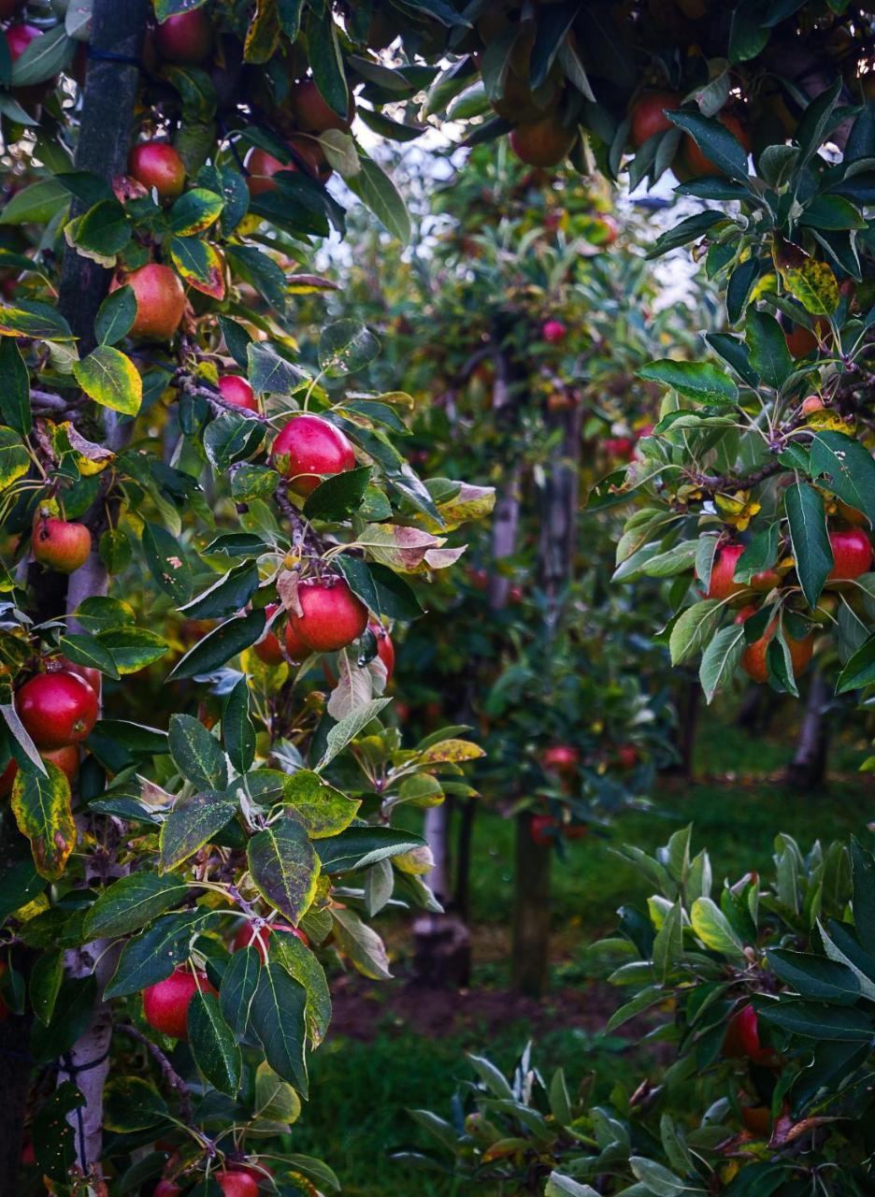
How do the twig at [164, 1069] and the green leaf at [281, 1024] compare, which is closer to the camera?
the green leaf

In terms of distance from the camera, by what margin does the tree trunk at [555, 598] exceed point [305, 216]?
6 feet

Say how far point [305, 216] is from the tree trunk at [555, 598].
6 feet

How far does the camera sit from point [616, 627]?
12 feet

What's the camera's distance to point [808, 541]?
4 feet

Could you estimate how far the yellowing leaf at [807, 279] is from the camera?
4 feet

